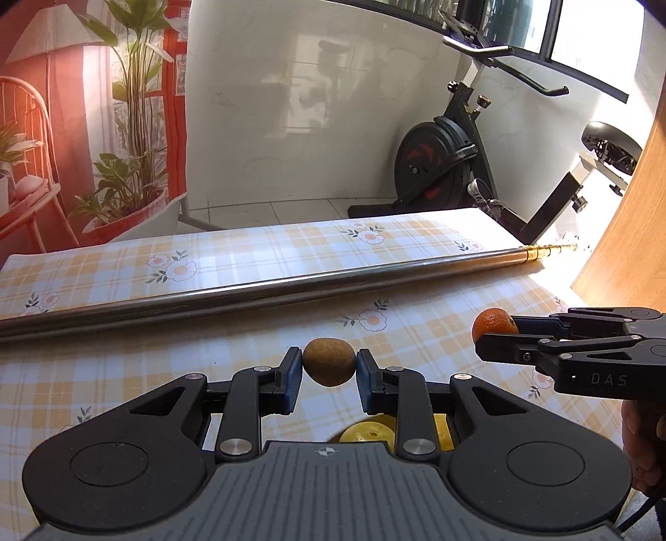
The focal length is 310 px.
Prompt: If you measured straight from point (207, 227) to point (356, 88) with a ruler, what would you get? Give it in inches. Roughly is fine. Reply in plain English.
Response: Around 35 inches, point to point.

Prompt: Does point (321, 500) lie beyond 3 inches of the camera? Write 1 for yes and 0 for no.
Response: 0

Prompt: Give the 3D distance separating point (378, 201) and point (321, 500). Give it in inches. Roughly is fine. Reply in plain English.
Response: Roughly 66 inches.

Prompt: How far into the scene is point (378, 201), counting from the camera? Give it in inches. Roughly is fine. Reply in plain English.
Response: Looks like 64 inches.

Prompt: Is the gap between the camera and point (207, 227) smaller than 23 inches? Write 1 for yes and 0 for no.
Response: 0

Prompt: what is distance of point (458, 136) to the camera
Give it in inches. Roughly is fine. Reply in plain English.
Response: 41 inches.

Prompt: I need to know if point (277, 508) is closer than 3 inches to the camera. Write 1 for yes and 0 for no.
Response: 1

